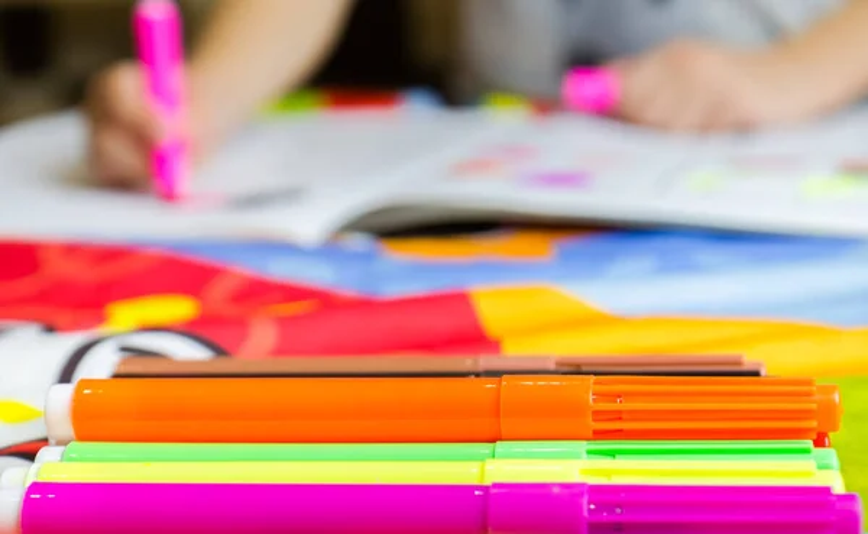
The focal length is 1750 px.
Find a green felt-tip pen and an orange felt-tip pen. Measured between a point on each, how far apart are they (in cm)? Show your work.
Green felt-tip pen: at (459, 453), depth ≈ 30.5 cm
Orange felt-tip pen: at (444, 410), depth ≈ 31.2 cm
Offset in the image plane ≈ 0.8 cm
Depth offset = 31.2 - 30.5 = 0.7 cm
Distance = √(offset in the image plane² + depth offset²) = √(0.8² + 0.7²) = 1.1 cm
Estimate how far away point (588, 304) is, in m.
0.43
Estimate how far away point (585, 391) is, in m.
0.31
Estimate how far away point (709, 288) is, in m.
0.43
